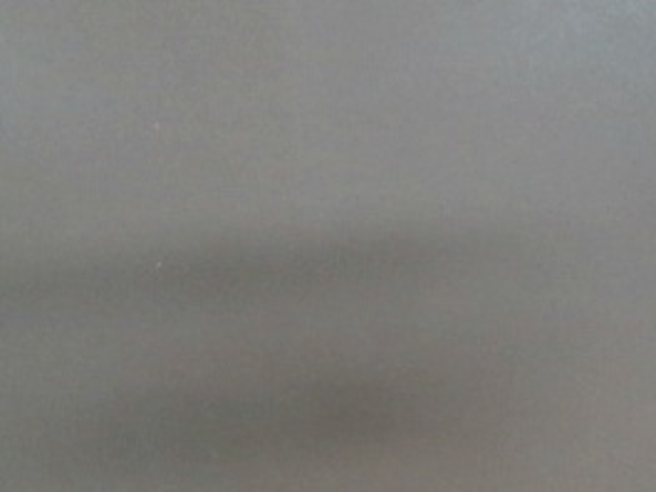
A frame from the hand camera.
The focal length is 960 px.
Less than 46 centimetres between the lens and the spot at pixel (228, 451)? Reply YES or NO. NO
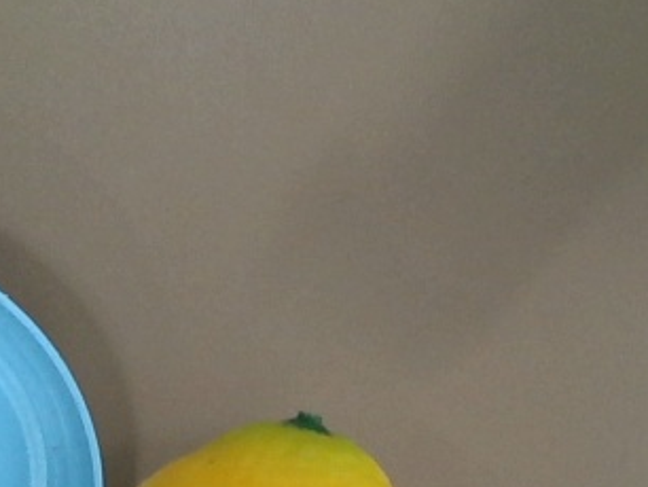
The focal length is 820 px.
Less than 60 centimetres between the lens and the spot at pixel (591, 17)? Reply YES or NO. YES
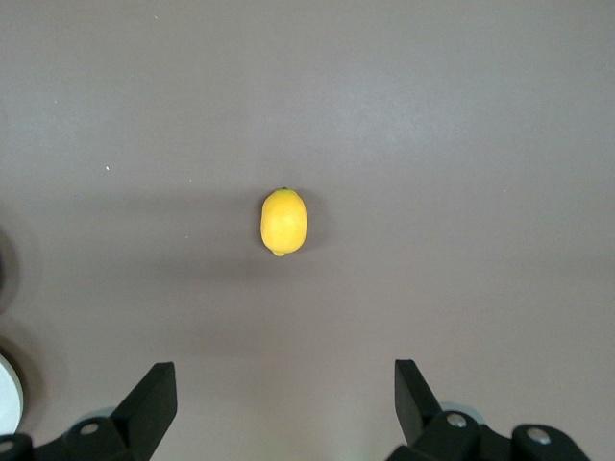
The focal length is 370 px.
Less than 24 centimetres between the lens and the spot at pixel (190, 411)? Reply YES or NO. NO
